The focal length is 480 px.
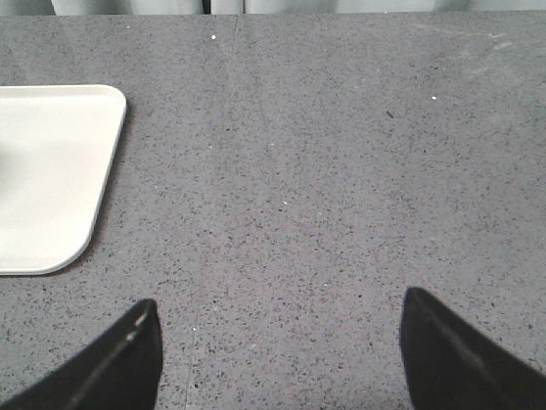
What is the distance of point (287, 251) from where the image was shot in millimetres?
384

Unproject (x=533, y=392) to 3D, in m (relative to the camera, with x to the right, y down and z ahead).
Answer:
(0.038, 0.027, 0.071)

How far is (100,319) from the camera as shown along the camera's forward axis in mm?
353

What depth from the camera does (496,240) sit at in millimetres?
386

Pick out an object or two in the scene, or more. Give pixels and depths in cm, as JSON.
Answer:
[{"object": "plate", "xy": [35, 170], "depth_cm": 44.5}]

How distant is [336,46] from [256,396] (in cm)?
40.0

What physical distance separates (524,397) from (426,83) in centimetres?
48.5

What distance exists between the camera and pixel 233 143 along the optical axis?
463 millimetres

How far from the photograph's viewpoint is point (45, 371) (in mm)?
330

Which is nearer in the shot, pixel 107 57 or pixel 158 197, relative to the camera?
pixel 158 197

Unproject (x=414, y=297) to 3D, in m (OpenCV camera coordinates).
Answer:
(0.032, 0.021, 0.108)

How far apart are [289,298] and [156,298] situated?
9.9cm

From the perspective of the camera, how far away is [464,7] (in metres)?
0.62

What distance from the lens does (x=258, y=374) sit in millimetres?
325

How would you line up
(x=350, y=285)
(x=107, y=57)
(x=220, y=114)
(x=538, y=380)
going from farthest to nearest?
(x=107, y=57) > (x=220, y=114) > (x=350, y=285) > (x=538, y=380)

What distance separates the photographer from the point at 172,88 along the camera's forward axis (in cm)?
51.6

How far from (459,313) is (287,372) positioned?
131 mm

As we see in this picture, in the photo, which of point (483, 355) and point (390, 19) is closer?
point (483, 355)
